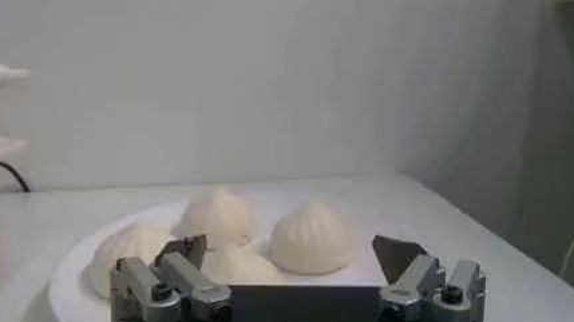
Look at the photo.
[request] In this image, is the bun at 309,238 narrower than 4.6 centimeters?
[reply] No.
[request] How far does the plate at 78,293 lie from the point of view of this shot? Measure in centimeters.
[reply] 33.5 centimeters.
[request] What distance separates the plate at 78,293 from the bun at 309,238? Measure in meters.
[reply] 0.189 meters.
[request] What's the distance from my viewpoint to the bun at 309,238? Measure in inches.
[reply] 14.9 inches.
